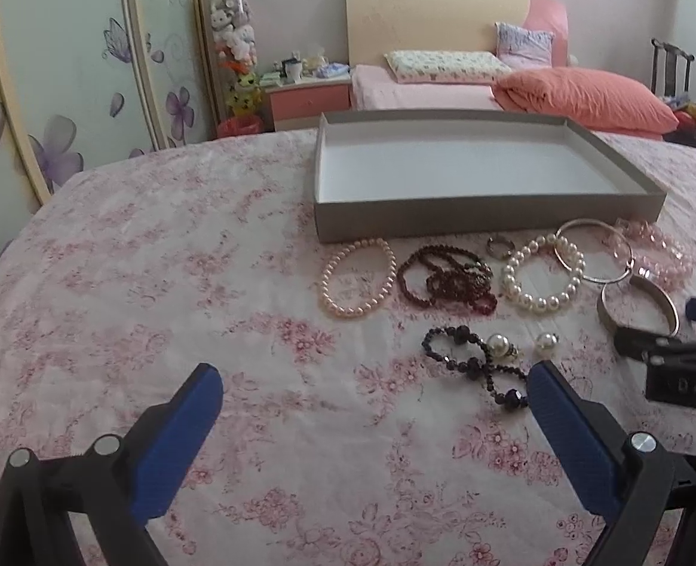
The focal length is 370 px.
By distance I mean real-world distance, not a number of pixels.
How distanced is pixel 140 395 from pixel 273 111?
1.962 m

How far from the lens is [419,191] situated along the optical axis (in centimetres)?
31.5

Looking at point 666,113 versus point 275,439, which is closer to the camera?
point 275,439

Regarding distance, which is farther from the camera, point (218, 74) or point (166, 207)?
point (218, 74)

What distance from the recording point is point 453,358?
192mm

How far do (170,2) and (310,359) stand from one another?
1.991 m

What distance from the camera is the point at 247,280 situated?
0.812 ft

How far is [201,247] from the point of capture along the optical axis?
279 millimetres

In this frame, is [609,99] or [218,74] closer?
[609,99]

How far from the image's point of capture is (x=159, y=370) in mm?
196

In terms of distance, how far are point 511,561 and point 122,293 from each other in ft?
0.973

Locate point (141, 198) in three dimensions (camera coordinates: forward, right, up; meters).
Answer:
(0.356, -0.233, 0.090)

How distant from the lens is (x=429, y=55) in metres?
1.743

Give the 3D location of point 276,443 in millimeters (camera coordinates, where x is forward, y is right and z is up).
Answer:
(164, -35, -77)

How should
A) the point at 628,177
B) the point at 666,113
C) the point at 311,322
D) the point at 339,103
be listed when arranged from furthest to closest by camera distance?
the point at 339,103 → the point at 666,113 → the point at 628,177 → the point at 311,322

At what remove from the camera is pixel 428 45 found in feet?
6.056

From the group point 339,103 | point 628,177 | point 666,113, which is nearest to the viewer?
point 628,177

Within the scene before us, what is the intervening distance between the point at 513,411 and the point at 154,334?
0.714ft

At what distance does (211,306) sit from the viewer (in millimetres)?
232

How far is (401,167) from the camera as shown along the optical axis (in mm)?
350

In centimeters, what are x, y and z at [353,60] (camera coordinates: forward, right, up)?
(190.1, 1.1, 131.5)

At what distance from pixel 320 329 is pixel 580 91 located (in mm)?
1349

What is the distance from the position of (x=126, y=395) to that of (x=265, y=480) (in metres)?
0.101
